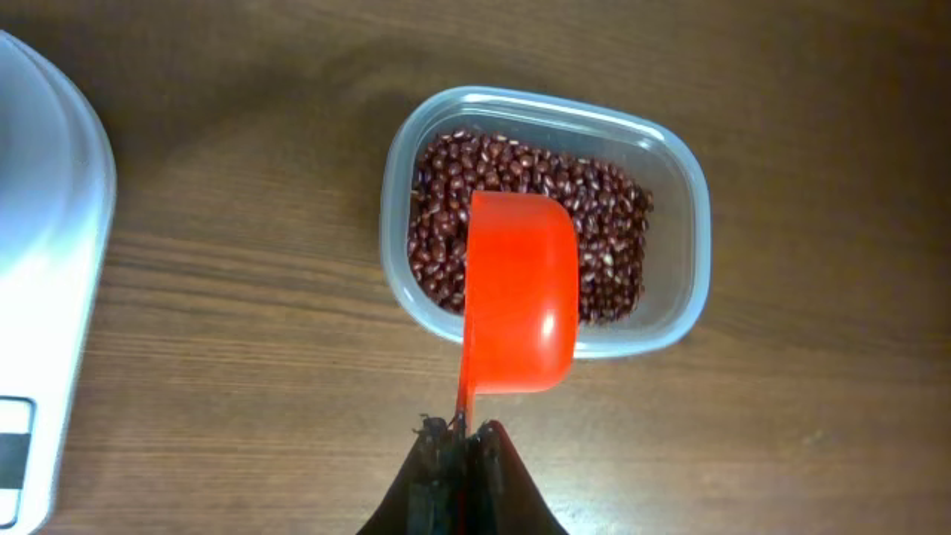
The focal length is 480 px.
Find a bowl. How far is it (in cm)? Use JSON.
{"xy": [580, 128], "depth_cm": 24.2}
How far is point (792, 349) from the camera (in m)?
0.342
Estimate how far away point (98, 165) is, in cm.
22.0
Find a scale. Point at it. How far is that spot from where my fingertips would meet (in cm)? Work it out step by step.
Where the fingertips would meet: pixel (470, 444), depth ≈ 9.5 cm
Scale: pixel (57, 165), depth ≈ 20.3 cm
Forward = object depth - fingertip depth = 20.3 - 9.5 = 10.8 cm
Right of the fingertips ≈ -17.6 cm
Down from the fingertips ≈ -7.8 cm
Straight-line distance = sqrt(forward^2 + right^2 + down^2) = sqrt(10.8^2 + (-17.6)^2 + (-7.8)^2) = 22.1 cm
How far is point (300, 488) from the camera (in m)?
0.248
